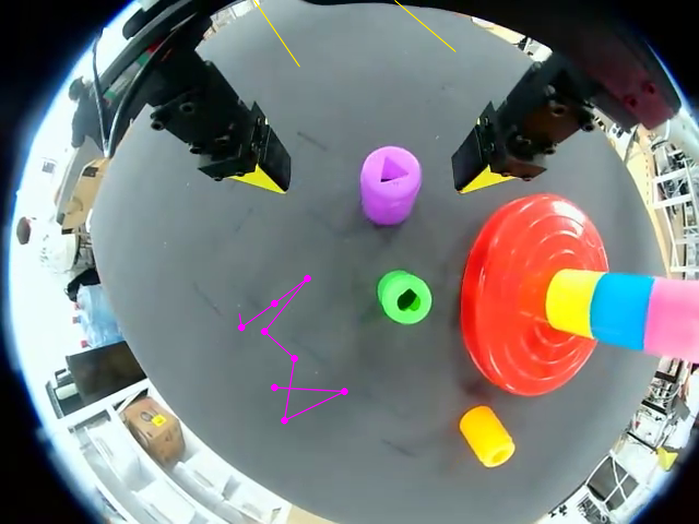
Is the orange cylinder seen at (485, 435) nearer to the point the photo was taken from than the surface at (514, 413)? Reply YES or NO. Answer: YES.
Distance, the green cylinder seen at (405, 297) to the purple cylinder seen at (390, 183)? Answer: ~5.7 cm
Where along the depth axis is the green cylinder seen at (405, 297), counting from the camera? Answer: The green cylinder seen at (405, 297) sits about 11.6 cm away.
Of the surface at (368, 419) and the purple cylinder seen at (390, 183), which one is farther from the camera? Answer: The surface at (368, 419) is further.
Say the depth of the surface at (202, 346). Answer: Maybe 16.6 cm.
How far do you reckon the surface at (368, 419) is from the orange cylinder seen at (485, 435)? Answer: 9.5 cm
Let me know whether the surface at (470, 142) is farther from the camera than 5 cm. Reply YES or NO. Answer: YES.
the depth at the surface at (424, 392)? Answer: It's about 15.7 cm away.
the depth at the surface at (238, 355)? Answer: Somewhere near 16.4 cm.
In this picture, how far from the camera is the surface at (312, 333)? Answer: That's 16.2 cm.
